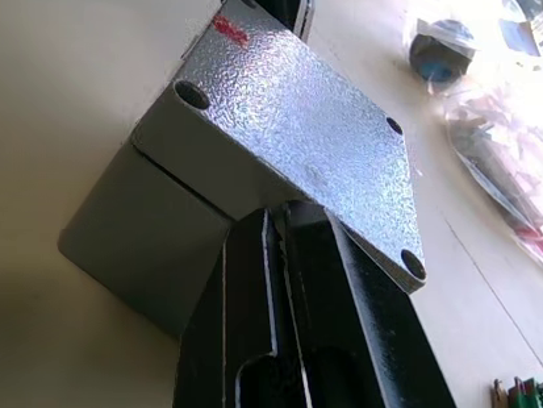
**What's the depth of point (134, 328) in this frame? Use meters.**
0.127 m

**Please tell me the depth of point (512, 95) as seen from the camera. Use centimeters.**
36.7 cm

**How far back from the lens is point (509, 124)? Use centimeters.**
35.8 cm

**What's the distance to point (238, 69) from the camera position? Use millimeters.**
117 mm

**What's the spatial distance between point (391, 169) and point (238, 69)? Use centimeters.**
4.9 cm

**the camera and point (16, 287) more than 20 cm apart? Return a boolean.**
false

